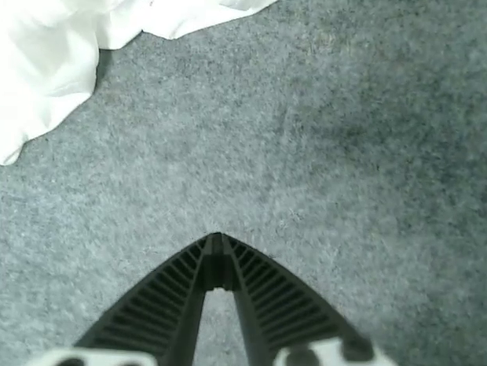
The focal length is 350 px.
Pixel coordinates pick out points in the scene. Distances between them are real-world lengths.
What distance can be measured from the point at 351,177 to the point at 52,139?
0.621 ft

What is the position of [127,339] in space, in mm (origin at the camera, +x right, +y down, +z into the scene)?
(-27, 37, 84)

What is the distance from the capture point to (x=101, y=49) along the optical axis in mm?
218

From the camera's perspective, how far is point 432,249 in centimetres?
21.3

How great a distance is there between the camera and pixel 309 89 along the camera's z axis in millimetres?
209

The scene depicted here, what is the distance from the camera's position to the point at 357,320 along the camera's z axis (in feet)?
0.732

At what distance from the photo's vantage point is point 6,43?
0.178 m

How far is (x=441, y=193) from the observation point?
20.9 cm

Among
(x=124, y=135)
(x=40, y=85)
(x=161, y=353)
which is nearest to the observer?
(x=161, y=353)

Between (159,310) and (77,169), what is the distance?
6.51 inches

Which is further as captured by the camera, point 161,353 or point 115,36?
point 115,36

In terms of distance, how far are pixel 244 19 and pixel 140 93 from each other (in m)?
0.076

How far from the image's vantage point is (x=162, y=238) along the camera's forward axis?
0.750 feet

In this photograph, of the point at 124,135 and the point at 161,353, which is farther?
the point at 124,135

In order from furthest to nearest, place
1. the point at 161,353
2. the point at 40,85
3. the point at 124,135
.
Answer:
1. the point at 124,135
2. the point at 40,85
3. the point at 161,353

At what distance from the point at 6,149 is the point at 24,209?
0.131ft

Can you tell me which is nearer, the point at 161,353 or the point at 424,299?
the point at 161,353

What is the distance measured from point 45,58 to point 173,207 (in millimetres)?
109

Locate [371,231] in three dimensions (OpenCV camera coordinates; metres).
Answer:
(0.077, 0.029, 0.215)

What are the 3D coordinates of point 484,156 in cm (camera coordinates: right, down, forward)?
(13.7, -1.5, 20.4)

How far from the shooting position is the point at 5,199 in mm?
236

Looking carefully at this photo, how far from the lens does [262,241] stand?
0.223 meters

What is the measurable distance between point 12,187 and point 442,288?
0.280 metres
